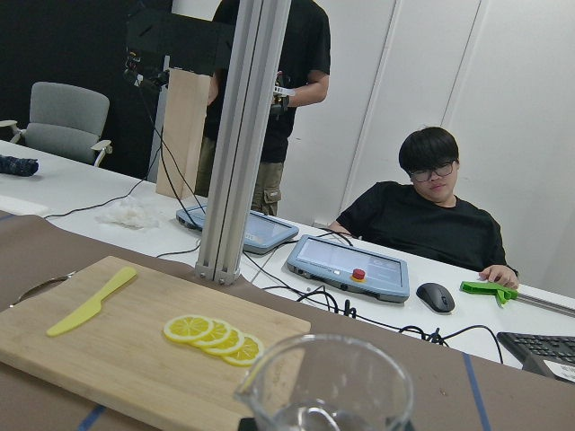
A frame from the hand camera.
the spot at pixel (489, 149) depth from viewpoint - 7.7 feet
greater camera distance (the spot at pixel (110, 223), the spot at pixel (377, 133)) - The spot at pixel (377, 133)
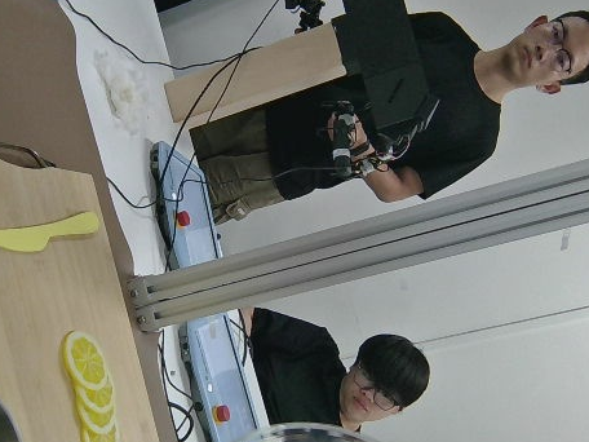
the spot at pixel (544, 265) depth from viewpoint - 8.1 feet
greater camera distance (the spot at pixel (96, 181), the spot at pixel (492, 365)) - The spot at pixel (492, 365)
